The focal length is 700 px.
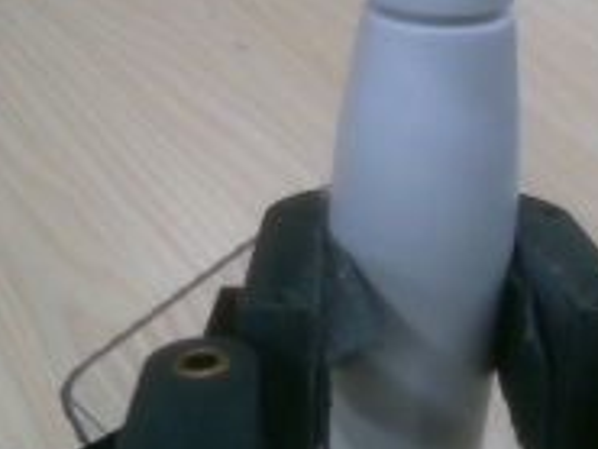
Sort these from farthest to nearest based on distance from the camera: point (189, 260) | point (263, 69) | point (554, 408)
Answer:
point (263, 69) → point (189, 260) → point (554, 408)

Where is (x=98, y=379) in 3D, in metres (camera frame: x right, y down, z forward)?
(-0.078, 0.060, 0.281)

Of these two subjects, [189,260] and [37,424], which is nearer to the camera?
[37,424]

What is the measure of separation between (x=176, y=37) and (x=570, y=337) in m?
0.368

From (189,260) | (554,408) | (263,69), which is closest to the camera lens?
(554,408)

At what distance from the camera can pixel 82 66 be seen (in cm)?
39.7

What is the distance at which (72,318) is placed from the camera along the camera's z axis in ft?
0.982

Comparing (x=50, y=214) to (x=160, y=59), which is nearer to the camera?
(x=50, y=214)

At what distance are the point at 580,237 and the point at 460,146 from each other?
0.073 feet

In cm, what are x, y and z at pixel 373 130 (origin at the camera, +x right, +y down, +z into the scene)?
(0.9, -1.1, 8.3)

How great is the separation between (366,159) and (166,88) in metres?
0.314

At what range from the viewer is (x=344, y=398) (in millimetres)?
101

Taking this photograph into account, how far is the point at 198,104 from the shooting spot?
372 millimetres

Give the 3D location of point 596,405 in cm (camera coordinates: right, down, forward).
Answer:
(3.2, 2.0, 7.5)

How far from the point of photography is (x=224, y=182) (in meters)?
0.340

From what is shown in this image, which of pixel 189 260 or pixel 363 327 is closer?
pixel 363 327

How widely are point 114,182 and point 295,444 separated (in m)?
0.284

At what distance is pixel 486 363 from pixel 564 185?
25.1 centimetres

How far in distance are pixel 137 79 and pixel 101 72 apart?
0.021 metres

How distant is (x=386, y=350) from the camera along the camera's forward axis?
0.304ft

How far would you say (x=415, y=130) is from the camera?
81mm

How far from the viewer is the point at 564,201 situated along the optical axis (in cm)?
31.8

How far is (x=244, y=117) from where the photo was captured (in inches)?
14.36
